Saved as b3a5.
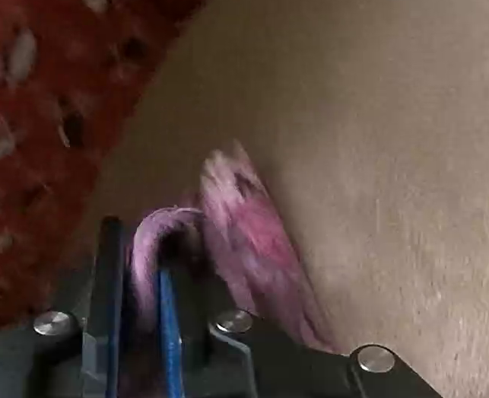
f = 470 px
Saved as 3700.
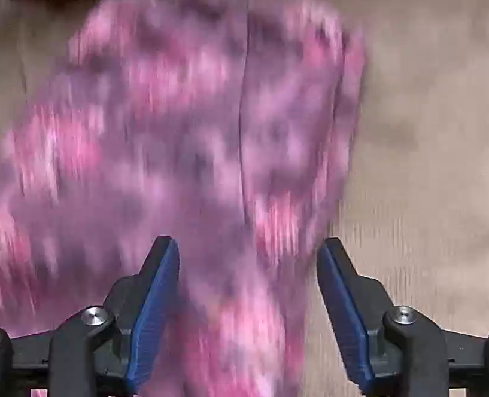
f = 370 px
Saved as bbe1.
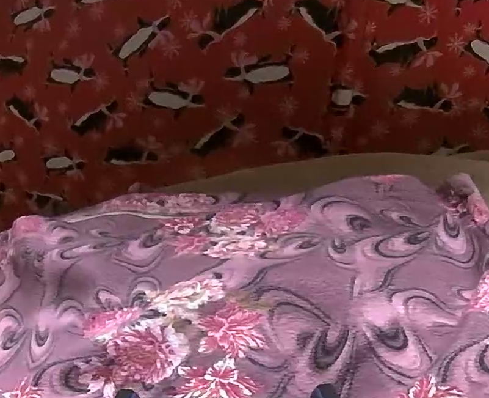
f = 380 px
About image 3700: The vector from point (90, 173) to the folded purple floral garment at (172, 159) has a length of 4.7 cm.
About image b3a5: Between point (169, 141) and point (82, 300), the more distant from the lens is point (169, 141).
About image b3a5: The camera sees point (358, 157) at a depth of 13.1 cm.
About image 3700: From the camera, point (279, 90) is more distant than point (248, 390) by 6.5 cm.
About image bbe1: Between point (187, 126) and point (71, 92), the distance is 12.1 cm.
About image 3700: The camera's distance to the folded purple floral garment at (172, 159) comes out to 17.2 cm.
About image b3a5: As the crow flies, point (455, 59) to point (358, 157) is 3.9 cm.
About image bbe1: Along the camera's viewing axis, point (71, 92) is 33.3 cm out.
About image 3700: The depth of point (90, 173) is 18.0 cm.
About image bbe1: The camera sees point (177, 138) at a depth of 34.6 cm.
